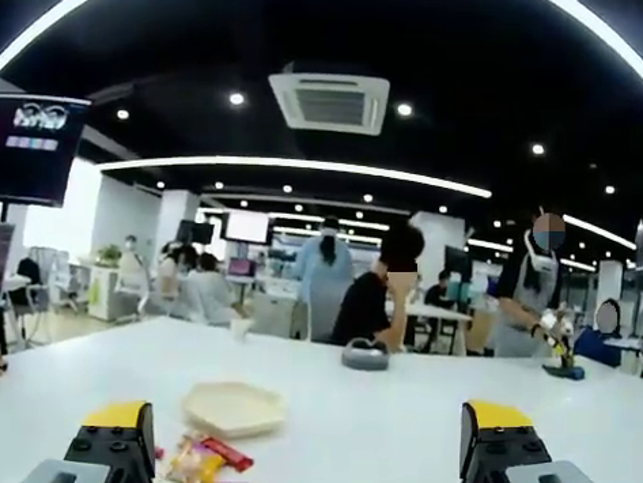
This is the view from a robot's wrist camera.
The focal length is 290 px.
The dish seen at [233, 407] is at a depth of 0.51 metres.
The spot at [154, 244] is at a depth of 5.91 metres.
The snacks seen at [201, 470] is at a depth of 0.28 metres.
